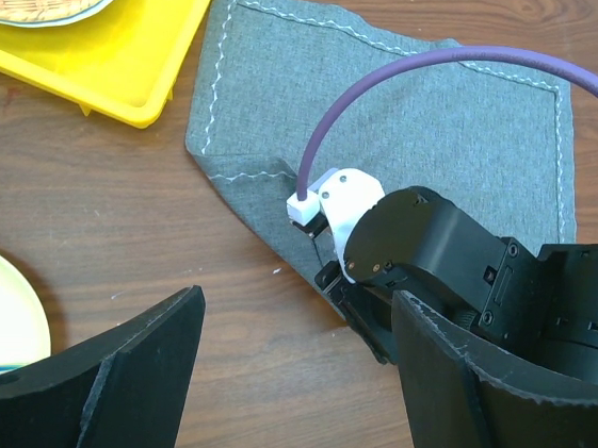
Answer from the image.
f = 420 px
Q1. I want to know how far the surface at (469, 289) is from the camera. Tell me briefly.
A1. Approximately 7.5 in.

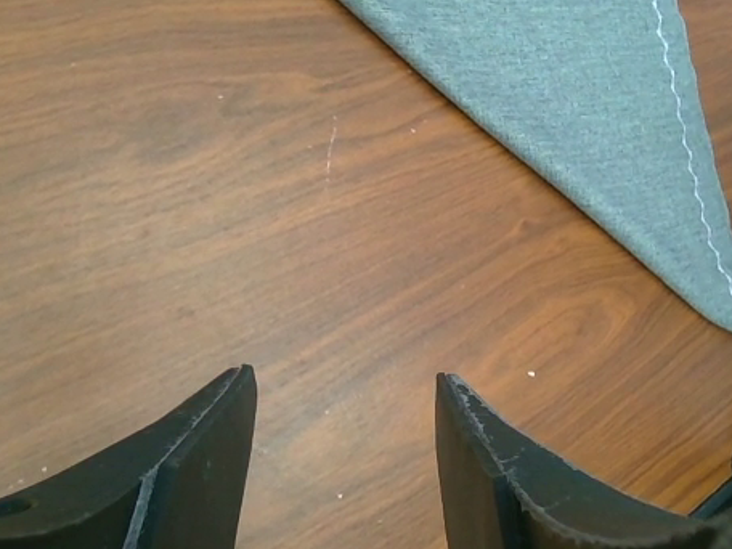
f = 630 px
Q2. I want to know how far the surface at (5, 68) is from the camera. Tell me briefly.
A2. Approximately 11.4 in.

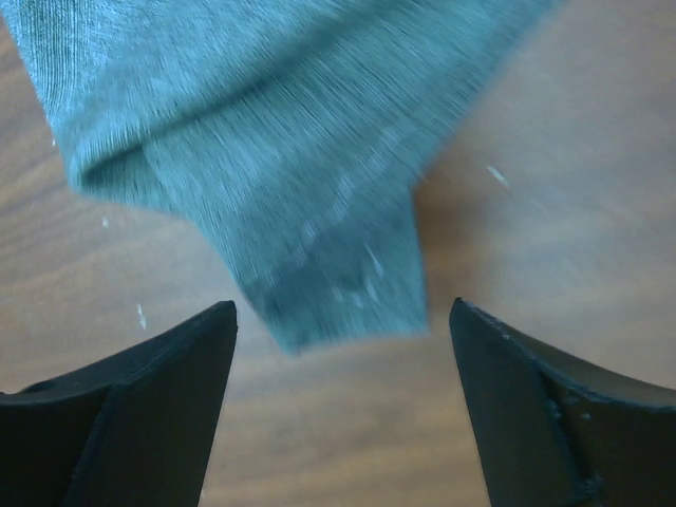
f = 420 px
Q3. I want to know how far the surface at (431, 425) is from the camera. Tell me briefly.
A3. Approximately 8.1 in.

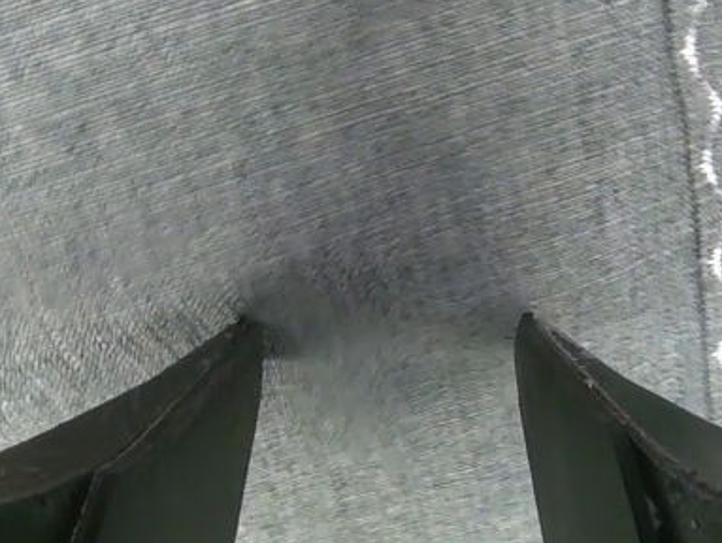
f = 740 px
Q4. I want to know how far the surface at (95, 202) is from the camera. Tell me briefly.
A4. Approximately 5.3 in.

